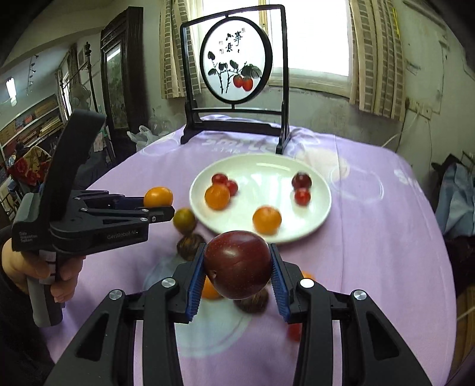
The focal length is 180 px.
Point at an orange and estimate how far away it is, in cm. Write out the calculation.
Position in the image: (266, 219)
Edges: (253, 213), (279, 226)
Size in pixels = sqrt((279 - 253)**2 + (226 - 213)**2) = 29 px
Actual size ~ 4.1 cm
Depth = focal length * actual size / size in pixels = 180 * 4.1 / 29 = 25.4 cm
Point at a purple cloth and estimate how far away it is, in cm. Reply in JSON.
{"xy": [380, 243], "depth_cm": 23.4}
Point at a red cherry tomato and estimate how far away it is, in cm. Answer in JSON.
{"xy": [302, 194], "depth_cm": 30.5}
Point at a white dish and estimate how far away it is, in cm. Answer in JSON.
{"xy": [263, 177], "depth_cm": 39.1}
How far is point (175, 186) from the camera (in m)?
0.399
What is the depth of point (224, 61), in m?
0.445
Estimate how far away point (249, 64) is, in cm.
39.8
